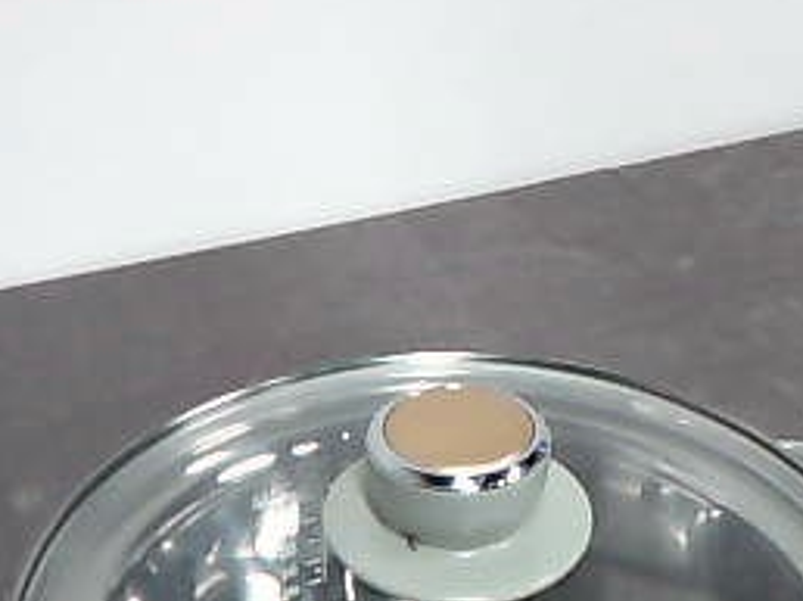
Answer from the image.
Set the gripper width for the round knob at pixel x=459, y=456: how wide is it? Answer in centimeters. 4.4
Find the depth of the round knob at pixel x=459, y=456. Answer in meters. 0.336
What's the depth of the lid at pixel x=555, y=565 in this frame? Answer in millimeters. 347
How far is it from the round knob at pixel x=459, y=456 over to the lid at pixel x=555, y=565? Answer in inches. 1.5
